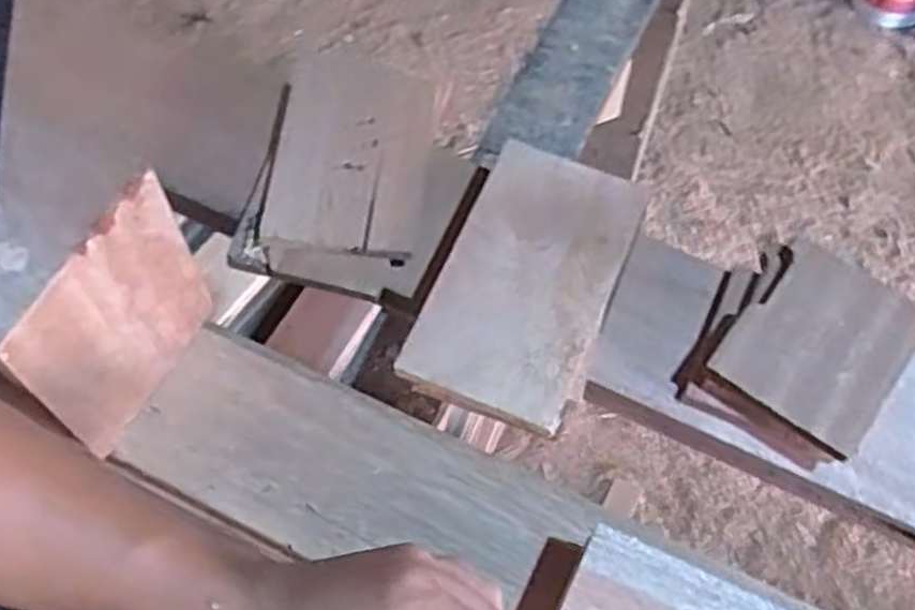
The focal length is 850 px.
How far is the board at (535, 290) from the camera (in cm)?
58.5
